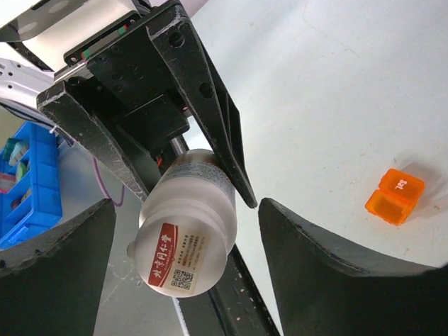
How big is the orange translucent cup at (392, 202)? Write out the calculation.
Actual span ≈ 5.9 cm
Edges: (382, 219), (409, 175)
Apparent span = sqrt((409 - 382)^2 + (219 - 175)^2) = 52 px
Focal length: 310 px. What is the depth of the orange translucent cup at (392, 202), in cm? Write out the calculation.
Depth = focal length * actual span / apparent span = 310 * 5.9 / 52 = 35.2 cm
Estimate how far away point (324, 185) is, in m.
0.422
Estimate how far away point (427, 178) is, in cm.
35.3
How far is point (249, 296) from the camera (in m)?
0.431
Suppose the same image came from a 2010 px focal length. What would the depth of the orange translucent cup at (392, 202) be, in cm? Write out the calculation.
Depth = focal length * actual span / apparent span = 2010 * 5.9 / 52 = 228.1 cm
